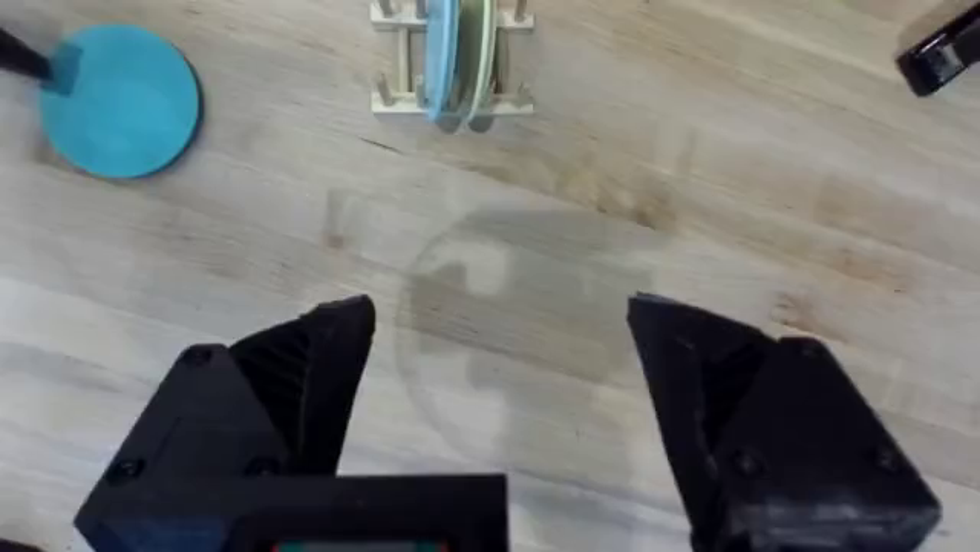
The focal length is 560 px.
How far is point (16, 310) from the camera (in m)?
0.428
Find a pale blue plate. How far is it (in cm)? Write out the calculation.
Position in the image: (120, 114)
Edge pixels: (40, 101), (199, 101)
Apparent size = 199 − 40 = 159 px
Real size ≈ 11.7 cm
Distance from the camera = focal length × real size / apparent size = 560 × 11.7 / 159 = 41.2 cm
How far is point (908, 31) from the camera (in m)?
0.478
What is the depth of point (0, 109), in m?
0.424
